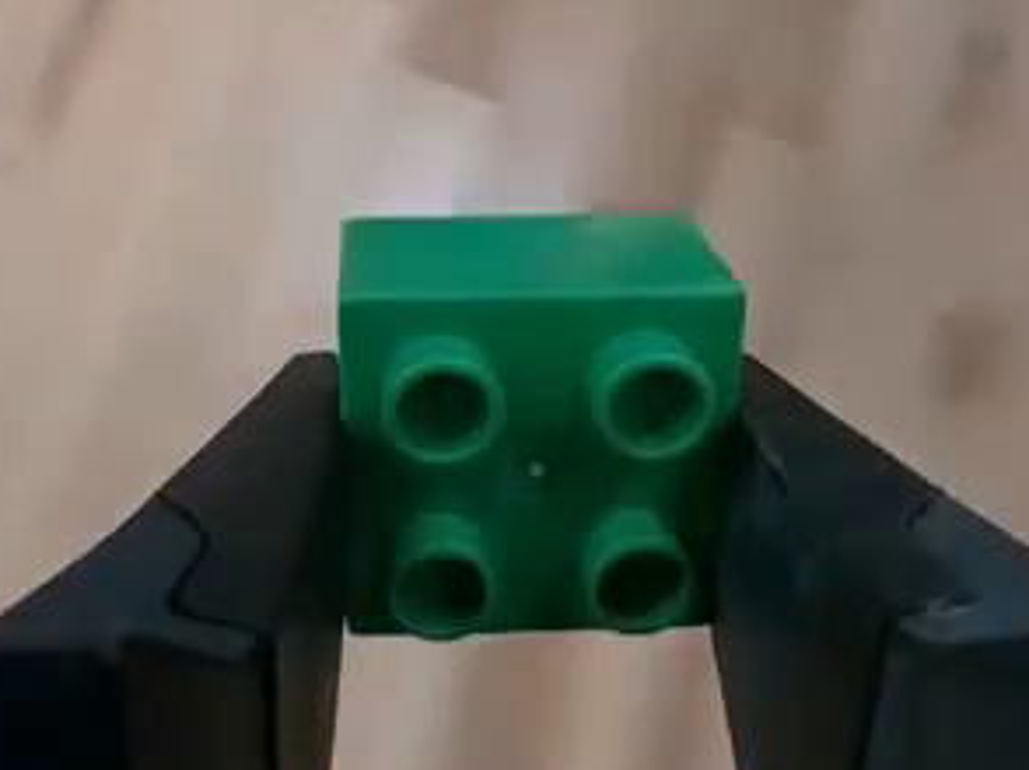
Input: How wide should I open the fingers to get around the green block located at (x=540, y=327)?
Output: 32 mm
Input: I'd like the distance from the camera to the green block located at (x=540, y=327).
Output: 90 mm
